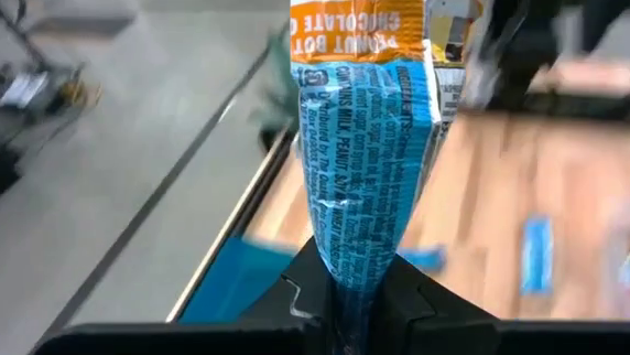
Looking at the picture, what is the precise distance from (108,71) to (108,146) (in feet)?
3.342

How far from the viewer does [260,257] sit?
537mm

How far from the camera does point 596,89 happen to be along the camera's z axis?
0.633 meters

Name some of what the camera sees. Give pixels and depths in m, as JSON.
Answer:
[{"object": "blue bar", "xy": [361, 181], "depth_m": 0.065}]

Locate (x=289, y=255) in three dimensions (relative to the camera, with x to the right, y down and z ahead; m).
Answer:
(-0.039, 0.116, 0.531)

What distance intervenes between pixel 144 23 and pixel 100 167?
1916mm

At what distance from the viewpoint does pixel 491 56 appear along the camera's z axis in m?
0.570

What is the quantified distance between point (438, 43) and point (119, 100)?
9.774 ft

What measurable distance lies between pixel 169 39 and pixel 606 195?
3.316 m

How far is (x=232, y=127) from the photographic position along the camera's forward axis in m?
2.156

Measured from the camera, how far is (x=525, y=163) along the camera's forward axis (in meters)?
0.571

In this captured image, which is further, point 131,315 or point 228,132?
point 228,132

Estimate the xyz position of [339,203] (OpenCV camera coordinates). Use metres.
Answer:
(0.005, 0.005, 0.068)

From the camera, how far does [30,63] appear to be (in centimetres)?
290.3

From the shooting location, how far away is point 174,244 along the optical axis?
166.8cm

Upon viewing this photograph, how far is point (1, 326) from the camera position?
1.547 meters

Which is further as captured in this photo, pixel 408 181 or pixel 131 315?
pixel 131 315

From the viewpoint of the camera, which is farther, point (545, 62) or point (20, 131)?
point (20, 131)
